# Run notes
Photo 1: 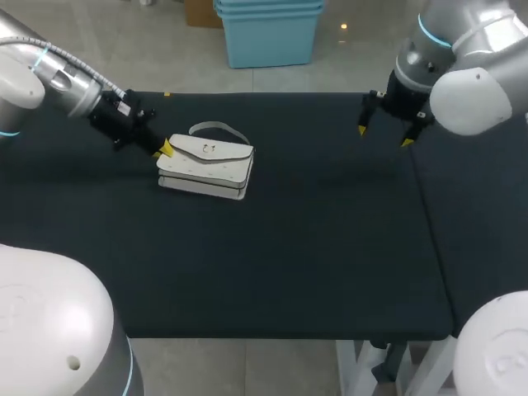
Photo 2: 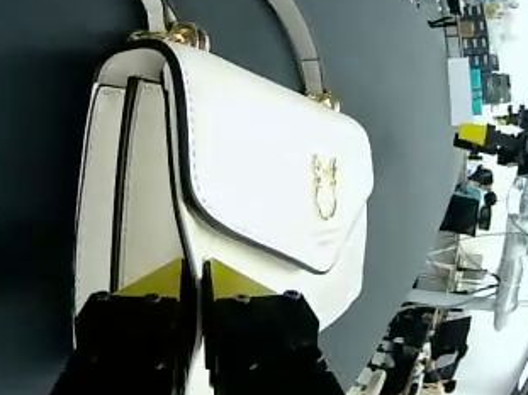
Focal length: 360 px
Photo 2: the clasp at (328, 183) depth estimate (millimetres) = 176
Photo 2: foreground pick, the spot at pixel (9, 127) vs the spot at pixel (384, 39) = spot at pixel (9, 127)
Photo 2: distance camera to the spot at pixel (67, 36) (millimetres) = 118
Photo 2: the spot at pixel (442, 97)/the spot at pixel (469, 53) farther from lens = spot at pixel (469, 53)
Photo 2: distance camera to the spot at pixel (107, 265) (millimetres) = 123
